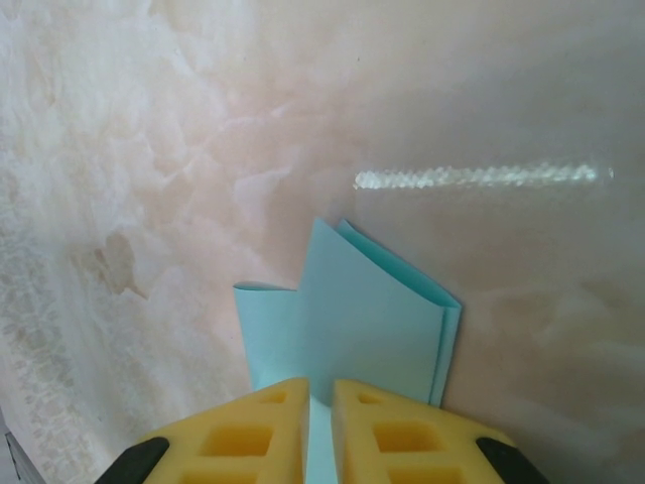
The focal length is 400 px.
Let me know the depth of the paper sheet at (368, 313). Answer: 8.5 centimetres
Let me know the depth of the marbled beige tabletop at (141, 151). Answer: 12.8 centimetres
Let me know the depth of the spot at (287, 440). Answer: 6.3 centimetres
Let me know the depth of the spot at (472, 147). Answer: 6.2 centimetres
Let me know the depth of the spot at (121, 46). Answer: 12.2 centimetres
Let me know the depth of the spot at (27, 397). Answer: 38.3 centimetres
